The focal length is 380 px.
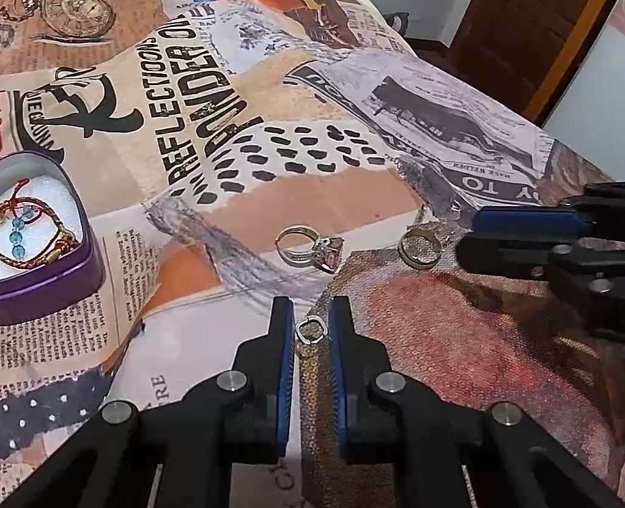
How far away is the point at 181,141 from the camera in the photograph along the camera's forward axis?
24.3 centimetres

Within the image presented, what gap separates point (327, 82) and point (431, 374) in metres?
0.23

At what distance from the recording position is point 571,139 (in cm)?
98.7

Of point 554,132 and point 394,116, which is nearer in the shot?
point 394,116

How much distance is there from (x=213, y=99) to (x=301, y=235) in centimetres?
16.3

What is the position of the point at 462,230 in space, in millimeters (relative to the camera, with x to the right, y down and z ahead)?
(84, -12, 198)

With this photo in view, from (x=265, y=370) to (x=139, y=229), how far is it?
0.15 metres

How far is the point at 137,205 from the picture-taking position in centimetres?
21.0

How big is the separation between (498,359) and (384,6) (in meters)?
1.99

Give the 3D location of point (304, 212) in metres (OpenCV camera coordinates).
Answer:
(-0.004, -0.020, 0.183)

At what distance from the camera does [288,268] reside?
0.537ft

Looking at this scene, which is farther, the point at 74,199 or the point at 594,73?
the point at 594,73

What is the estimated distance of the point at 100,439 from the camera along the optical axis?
0.195 feet

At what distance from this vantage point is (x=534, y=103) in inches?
41.52

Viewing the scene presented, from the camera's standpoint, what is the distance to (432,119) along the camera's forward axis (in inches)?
12.51

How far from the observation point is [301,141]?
0.700 feet

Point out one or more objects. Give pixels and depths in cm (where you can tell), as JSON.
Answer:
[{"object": "pink stone", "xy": [313, 246], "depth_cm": 17.3}, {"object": "printed bedspread", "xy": [221, 114], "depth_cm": 25.2}, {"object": "small squarish ring", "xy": [311, 332]}, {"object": "purple heart-shaped tin", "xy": [13, 280], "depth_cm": 13.2}]

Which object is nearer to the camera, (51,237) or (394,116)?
(51,237)
